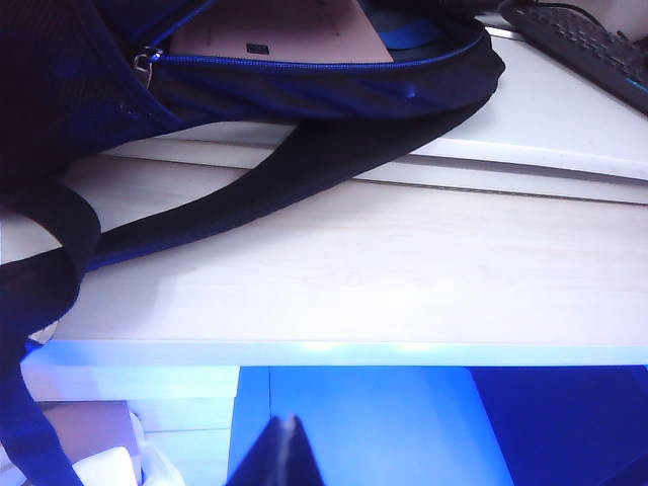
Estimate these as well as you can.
What's the depth to the pale pinkish book located at (274, 30)? Tell me briefly. Answer: 34.8 centimeters, roughly.
what is distance of the black strap located at (252, 192) to the camera
Tell me briefly. Answer: Roughly 30.7 centimeters.
Left/right offset of the backpack located at (335, 87) with respect to the end effector? Tell me briefly. Answer: Should be 0.9 centimeters right.
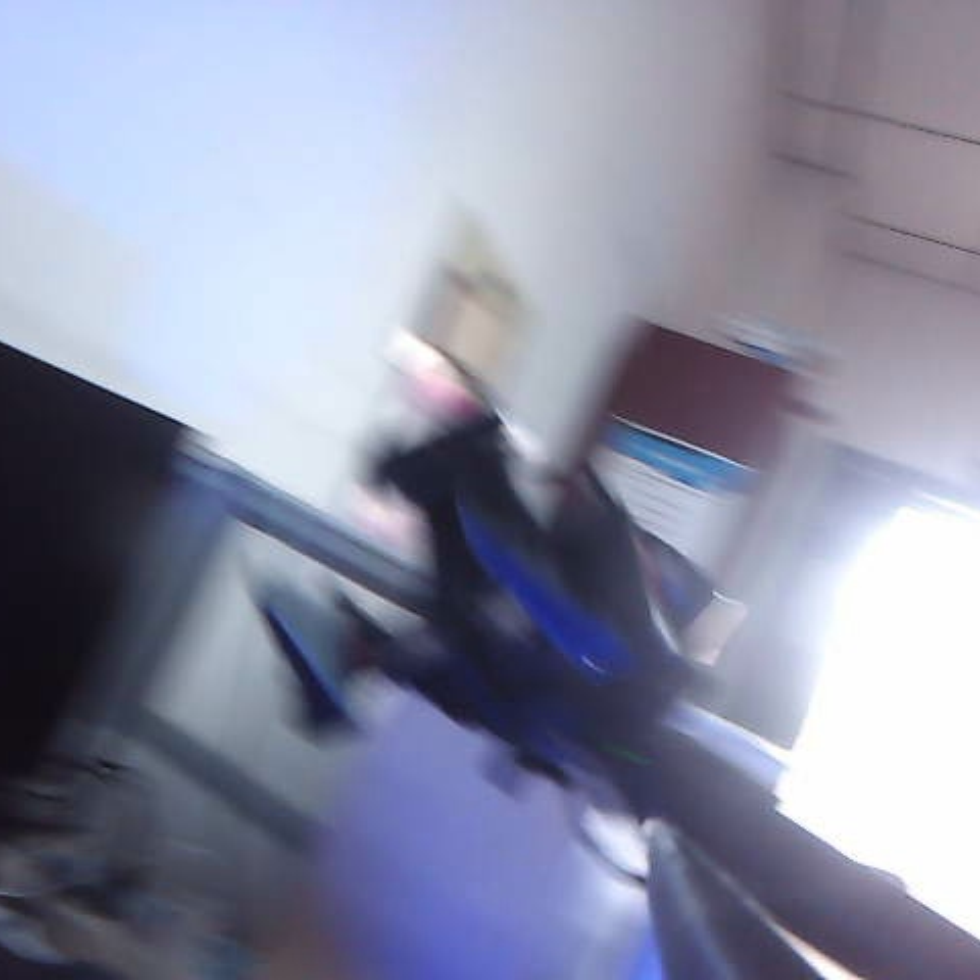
What's the depth to the backpack located at (531, 593)? Tell me briefly. Answer: 31.9 centimeters, roughly.
Left/right offset of the backpack located at (531, 593) with respect to the end effector? Tell me briefly. Answer: Should be 5.8 centimeters right.
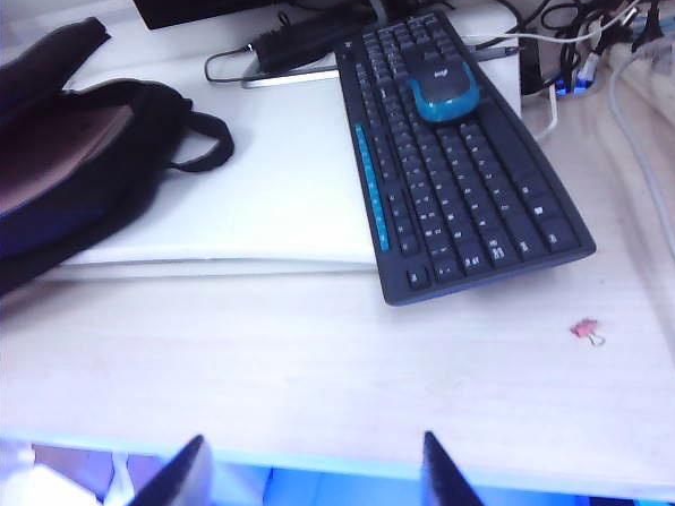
What's the depth to the keyboard located at (453, 164)? Tell me briefly. Answer: 42.1 centimeters, roughly.
Left/right offset of the tiny pink clip located at (584, 331) with respect to the end effector? Tell me briefly. Answer: Should be 16.0 centimeters right.
